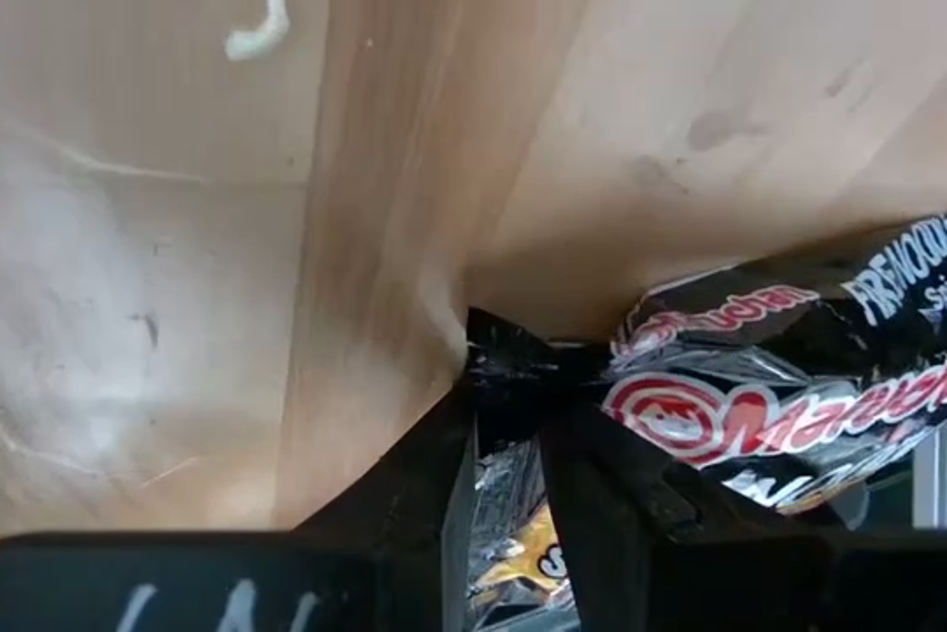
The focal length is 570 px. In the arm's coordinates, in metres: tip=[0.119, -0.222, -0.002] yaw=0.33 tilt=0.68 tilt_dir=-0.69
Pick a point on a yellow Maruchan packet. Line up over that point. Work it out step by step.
Yellow Maruchan packet: at (535, 564)
Where the gripper would land: (509, 420)
Offset right in the picture ≈ -0.004 m
Offset up in the picture ≈ -0.018 m
Picture right, in the arm's axes = (cos(yaw), sin(yaw)) = (cos(0.33), sin(0.33)) = (0.946, 0.324)
Picture up, in the arm's axes = (-sin(yaw), cos(yaw)) = (-0.324, 0.946)
Move = offset right × picture right + offset up × picture up = -0.004 × (0.946, 0.324) + (-0.018) × (-0.324, 0.946) = (0.002, -0.018) m
New position = tip + move = (0.119, -0.222) + (0.002, -0.018) = (0.121, -0.240) m
Length of the move = √(0.002² + (-0.018)²) = 0.018 m
Lined up before the move (within 0.02 m)? 0.018 < 0.02, so yes
